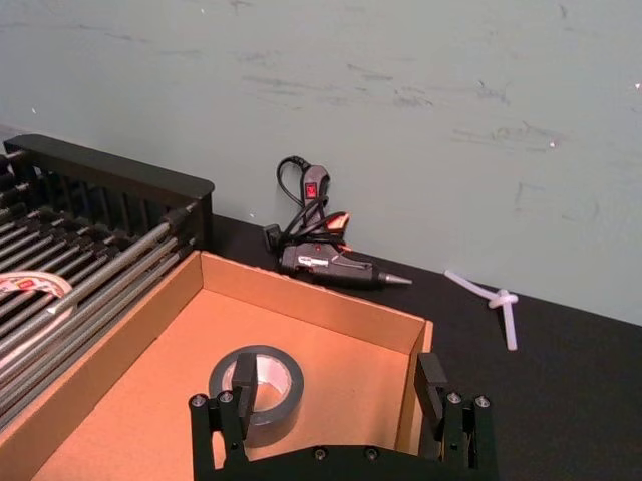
What's the spatial distance between pixel (175, 341) and the silver tape at (271, 426) in cm? Leave out the unit. 11.5
From the viewpoint of this shot, is pixel (161, 111) under 100 centimeters away? Answer yes or no. Yes.
Give me the depth of pixel (460, 15). Report lengths in cm. Leave out the unit. 28.6
